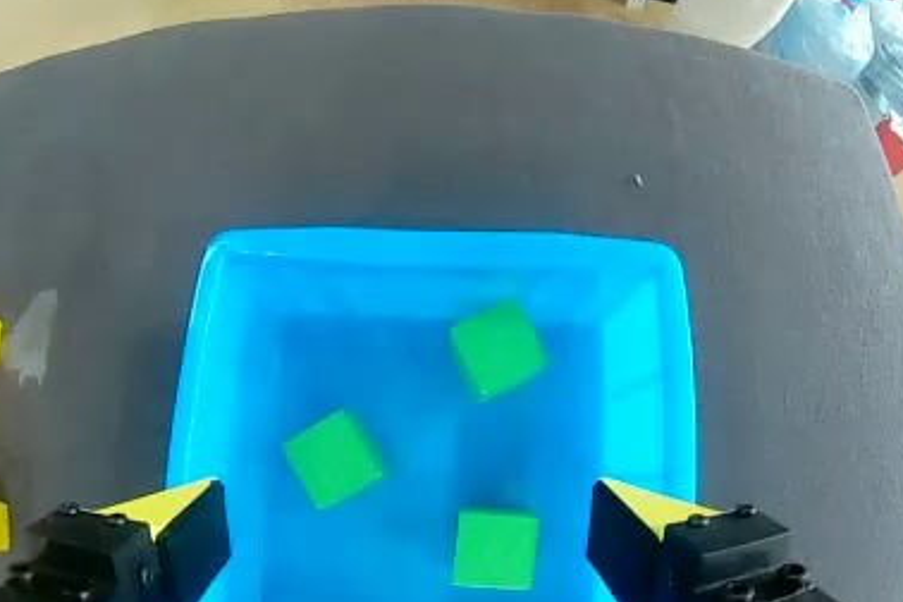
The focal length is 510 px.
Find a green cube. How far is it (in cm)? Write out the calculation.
Position in the image: (333, 457)
Edge pixels: (315, 426), (355, 494)
Apparent size = √((355 - 315)² + (494 - 426)²) = 79 px
Actual size ≈ 3.1 cm
Distance = focal length × actual size / apparent size = 510 × 3.1 / 79 = 20.0 cm
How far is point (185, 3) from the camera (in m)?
1.372
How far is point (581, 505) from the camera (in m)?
0.202
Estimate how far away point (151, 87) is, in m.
0.296
